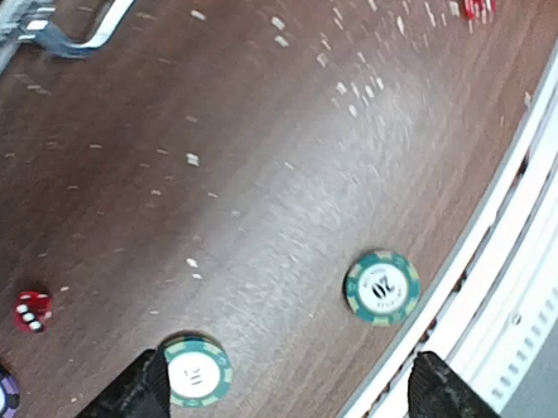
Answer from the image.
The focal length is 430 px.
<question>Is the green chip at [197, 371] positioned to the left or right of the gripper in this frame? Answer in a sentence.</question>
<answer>The side of the gripper that the green chip at [197, 371] is on is the left.</answer>
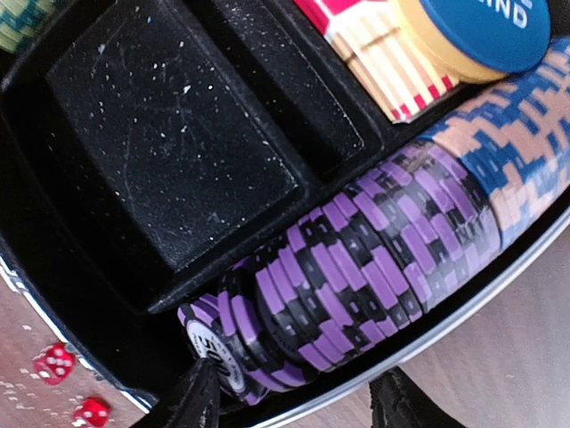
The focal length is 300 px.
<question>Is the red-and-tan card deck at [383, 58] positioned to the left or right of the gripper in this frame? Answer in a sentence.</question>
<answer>The side of the gripper that the red-and-tan card deck at [383, 58] is on is the right.</answer>
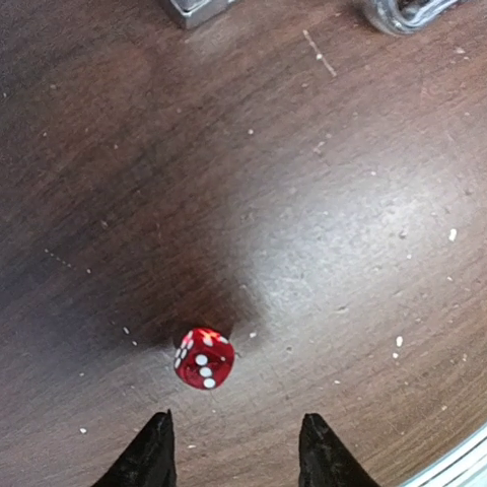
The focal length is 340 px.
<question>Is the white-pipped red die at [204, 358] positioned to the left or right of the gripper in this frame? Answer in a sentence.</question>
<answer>The side of the gripper that the white-pipped red die at [204, 358] is on is the left.</answer>
